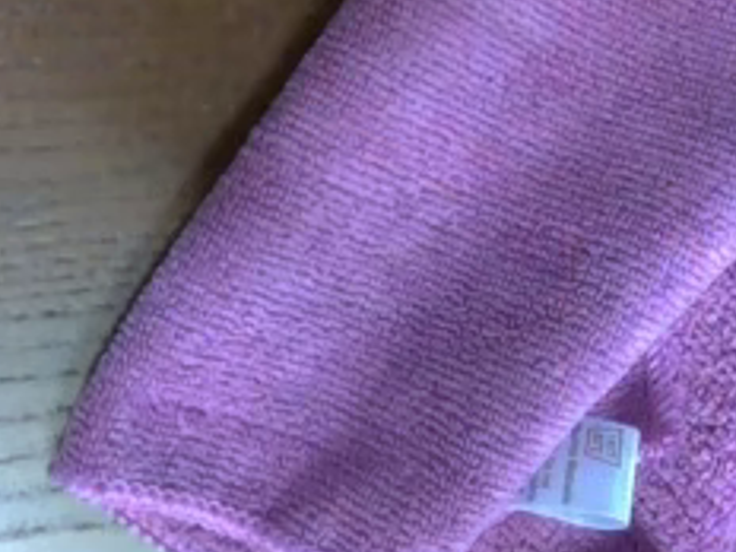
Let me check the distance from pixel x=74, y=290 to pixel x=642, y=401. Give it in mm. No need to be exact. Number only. 108
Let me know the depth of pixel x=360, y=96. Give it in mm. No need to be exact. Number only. 179
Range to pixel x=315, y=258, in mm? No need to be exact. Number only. 185
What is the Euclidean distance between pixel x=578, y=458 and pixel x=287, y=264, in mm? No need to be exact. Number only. 62
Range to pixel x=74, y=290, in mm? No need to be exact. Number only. 191
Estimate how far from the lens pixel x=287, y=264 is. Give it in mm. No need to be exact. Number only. 184
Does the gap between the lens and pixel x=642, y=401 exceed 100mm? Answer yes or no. yes
